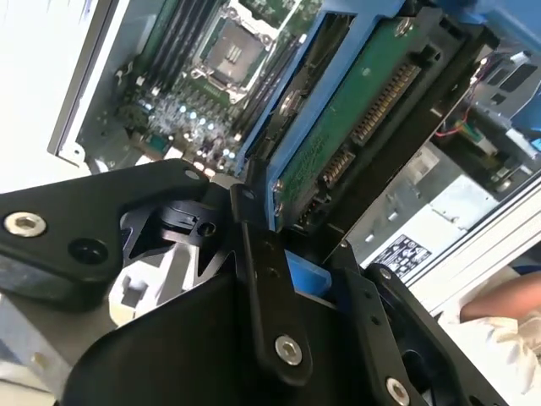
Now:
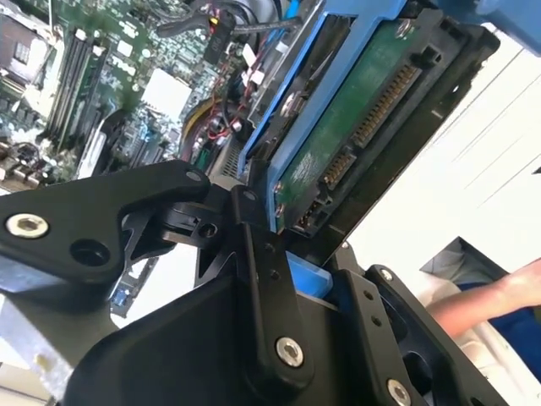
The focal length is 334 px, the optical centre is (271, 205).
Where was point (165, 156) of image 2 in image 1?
hidden
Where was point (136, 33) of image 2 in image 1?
hidden
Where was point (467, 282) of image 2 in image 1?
[523, 265]
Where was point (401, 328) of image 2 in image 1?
on the gripper
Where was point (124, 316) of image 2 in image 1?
hidden
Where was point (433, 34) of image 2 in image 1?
moved
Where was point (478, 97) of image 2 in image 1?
out of view
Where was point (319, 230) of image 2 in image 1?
moved
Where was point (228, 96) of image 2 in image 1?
hidden
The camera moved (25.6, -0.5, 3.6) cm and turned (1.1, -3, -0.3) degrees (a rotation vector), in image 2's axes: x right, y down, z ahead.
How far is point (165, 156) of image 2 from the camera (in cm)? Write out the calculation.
Same point in image 1: hidden, so can't triangulate
Depth ≈ 42.9 cm
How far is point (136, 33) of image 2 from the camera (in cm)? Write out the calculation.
Same point in image 1: hidden, so can't triangulate
Depth ≈ 35.7 cm
